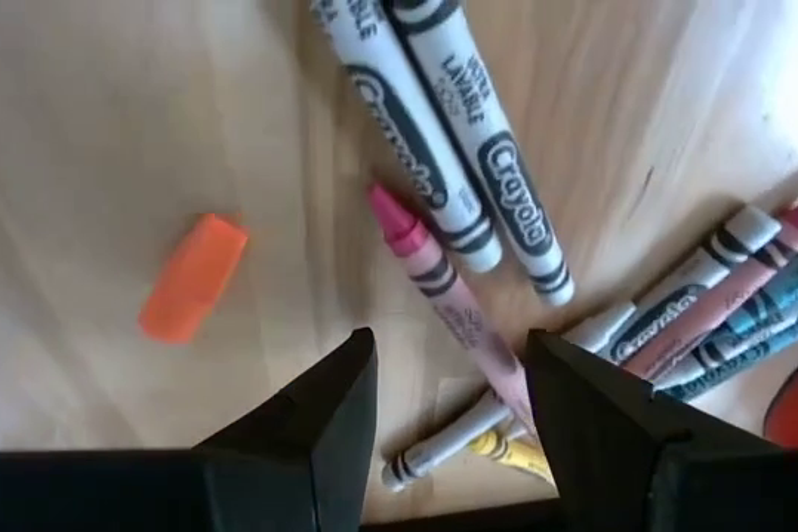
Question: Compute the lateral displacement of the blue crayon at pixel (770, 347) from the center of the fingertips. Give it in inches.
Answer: 3.6 in right

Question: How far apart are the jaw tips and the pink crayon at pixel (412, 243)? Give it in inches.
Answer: 1.2 in

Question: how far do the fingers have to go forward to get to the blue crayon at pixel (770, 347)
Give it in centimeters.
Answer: 2.3 cm

